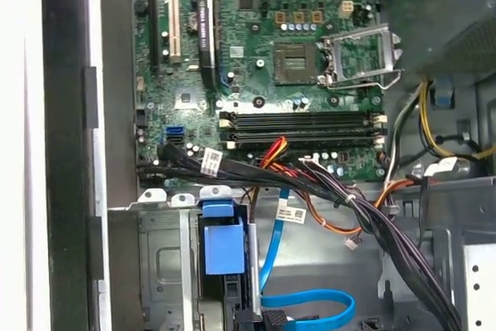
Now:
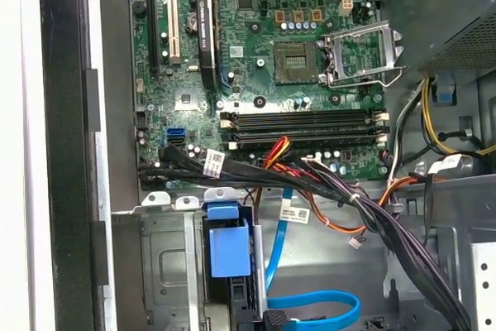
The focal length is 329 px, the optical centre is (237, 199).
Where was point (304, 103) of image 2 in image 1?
[303, 104]
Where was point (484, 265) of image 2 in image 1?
[475, 267]
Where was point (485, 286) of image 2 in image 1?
[476, 288]
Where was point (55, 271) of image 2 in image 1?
[51, 265]
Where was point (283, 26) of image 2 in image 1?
[284, 27]
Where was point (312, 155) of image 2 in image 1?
[310, 156]
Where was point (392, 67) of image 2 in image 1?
[391, 70]
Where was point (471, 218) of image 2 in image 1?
[465, 221]
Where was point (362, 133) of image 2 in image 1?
[360, 135]
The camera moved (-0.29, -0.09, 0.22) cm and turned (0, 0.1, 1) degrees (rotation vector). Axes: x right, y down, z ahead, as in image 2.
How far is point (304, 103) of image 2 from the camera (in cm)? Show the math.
Match in image 1: (303, 104)
Lens distortion: small
With the camera's turn undone = (303, 104) rotated by (0, -0.1, -1) degrees = (301, 103)
Shift in x = 301 - 304 = -3 px, too small to triangulate
Estimated depth ≈ 32.2 cm
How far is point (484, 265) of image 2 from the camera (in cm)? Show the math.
Match in image 1: (475, 267)
Lens distortion: small
With the camera's turn undone = (475, 267) rotated by (0, -0.1, -1) degrees = (475, 263)
Shift in x = 475 - 484 = -9 px, too small to triangulate
Estimated depth ≈ 17.8 cm
